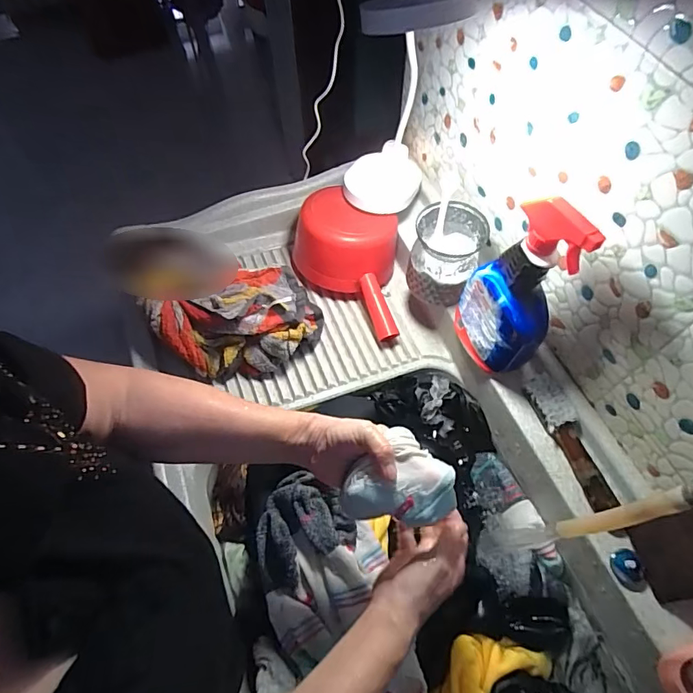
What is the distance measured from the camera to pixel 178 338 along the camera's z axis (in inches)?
25.28

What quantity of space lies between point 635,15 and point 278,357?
0.54 metres

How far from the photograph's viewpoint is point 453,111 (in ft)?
2.21

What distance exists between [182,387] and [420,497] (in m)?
0.26

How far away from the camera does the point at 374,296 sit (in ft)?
2.50

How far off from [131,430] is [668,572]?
57.8 cm

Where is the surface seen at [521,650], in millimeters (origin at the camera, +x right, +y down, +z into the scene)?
(218, 379, 568)

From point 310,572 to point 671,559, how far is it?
16.10 inches

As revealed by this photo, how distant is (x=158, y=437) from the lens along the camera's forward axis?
422mm

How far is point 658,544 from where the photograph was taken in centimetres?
50.7

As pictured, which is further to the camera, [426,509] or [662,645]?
[662,645]

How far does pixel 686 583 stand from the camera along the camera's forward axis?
48.7 cm

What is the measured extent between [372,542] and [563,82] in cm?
57.3

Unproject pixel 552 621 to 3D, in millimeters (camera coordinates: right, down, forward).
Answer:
(262, 349, 579)

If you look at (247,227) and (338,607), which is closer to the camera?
(338,607)

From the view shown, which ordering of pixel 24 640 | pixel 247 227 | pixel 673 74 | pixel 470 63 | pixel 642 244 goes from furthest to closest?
1. pixel 247 227
2. pixel 470 63
3. pixel 642 244
4. pixel 673 74
5. pixel 24 640

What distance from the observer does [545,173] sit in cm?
54.7

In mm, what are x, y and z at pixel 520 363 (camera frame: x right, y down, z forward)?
(241, 23, 632)

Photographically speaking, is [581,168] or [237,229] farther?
[237,229]

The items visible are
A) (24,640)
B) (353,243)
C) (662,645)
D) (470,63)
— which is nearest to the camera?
(24,640)

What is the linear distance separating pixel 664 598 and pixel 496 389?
299 mm

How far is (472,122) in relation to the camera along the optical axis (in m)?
0.65

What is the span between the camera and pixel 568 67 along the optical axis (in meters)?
0.46
